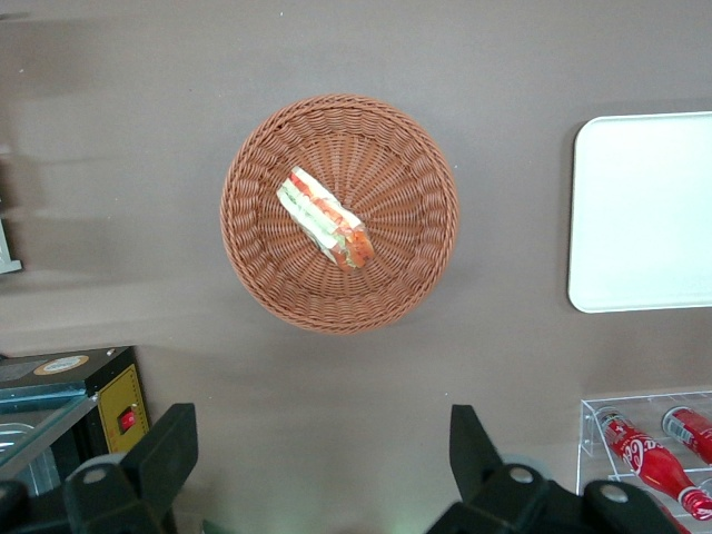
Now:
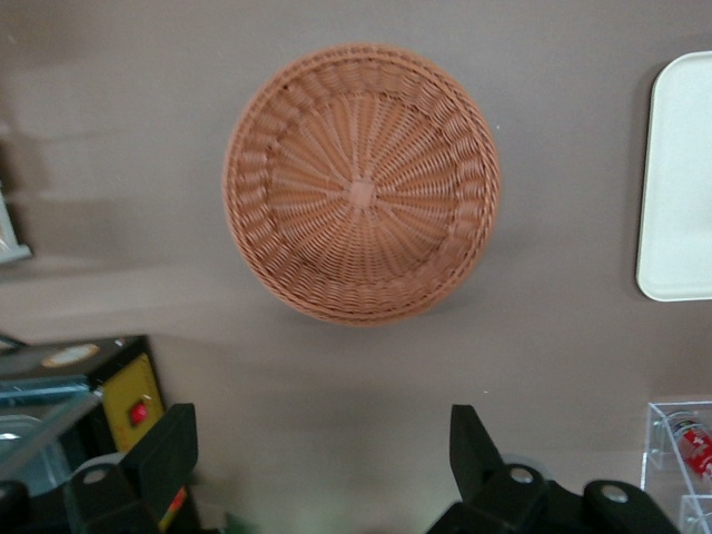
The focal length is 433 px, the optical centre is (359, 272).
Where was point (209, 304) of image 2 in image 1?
[197, 316]
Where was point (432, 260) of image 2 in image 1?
[401, 277]
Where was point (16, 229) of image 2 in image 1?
[9, 245]
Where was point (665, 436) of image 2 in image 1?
[595, 428]
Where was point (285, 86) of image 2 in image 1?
[279, 125]
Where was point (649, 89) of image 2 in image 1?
[572, 142]
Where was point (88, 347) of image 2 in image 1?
[78, 357]
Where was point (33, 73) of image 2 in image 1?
[40, 102]
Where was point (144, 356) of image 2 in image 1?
[132, 366]
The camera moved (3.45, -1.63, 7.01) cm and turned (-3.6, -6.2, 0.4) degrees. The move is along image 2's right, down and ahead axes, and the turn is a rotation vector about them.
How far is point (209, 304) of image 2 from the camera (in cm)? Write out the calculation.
Match in image 1: (197, 316)
Lens distortion: small
With the camera's turn undone = (197, 316) rotated by (3.6, 6.2, -0.4) degrees = (249, 289)
Shift in x = 249 - 209 = 40 px
Pixels from centre = 249 - 359 = -110 px
Depth = (focal length * move right - pixels from centre * move ahead) / shift = (433 * 3.45 - (-110) * 7.01) / 40 = (1493.85 - (-771.1)) / 40 = 2264.95 / 40 = 56.6 cm
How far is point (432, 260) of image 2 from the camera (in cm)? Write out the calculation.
Match in image 1: (401, 277)
Lens distortion: small
With the camera's turn undone = (401, 277) rotated by (3.6, 6.2, -0.4) degrees = (449, 249)
Shift in x = 449 - 432 = 17 px
Pixels from centre = 449 - 359 = 90 px
Depth = (focal length * move right - pixels from centre * move ahead) / shift = (433 * 3.45 - 90 * 7.01) / 17 = (1493.85 - 630.9) / 17 = 862.95 / 17 = 50.8 cm
